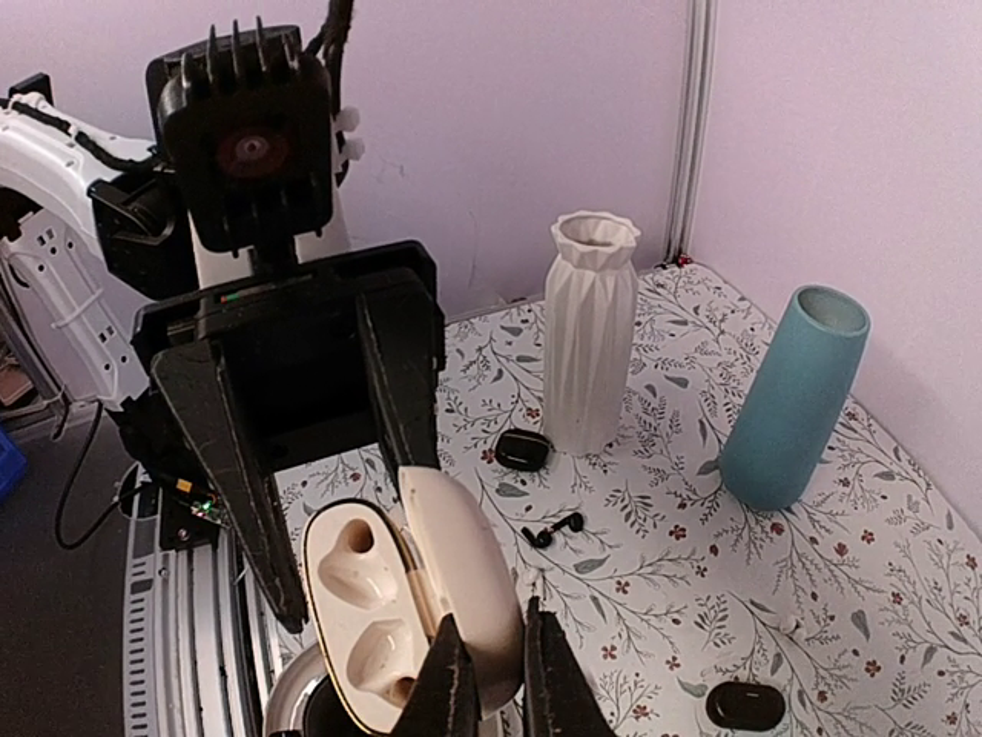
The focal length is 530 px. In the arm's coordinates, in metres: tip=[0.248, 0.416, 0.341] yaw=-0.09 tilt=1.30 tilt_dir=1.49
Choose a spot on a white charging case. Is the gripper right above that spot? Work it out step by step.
White charging case: pixel (379, 598)
Going straight down, the gripper lands at: (499, 633)
Error right in the picture ≈ -0.025 m
Error up in the picture ≈ 0.008 m
Picture right, in the arm's axes = (cos(yaw), sin(yaw)) = (cos(-0.09), sin(-0.09)) = (0.996, -0.090)
Picture up, in the arm's axes = (-sin(yaw), cos(yaw)) = (0.090, 0.996)
Move = error right * picture right + error up * picture up = -0.025 * (0.996, -0.090) + 0.008 * (0.090, 0.996) = (-0.024, 0.010) m
New position = tip + move = (0.248, 0.416) + (-0.024, 0.010) = (0.224, 0.426) m
Length of the move = sqrt((-0.024)^2 + 0.010^2) = 0.026 m
Lined up (within 0.02 m)? 0.026 >= 0.02, so no
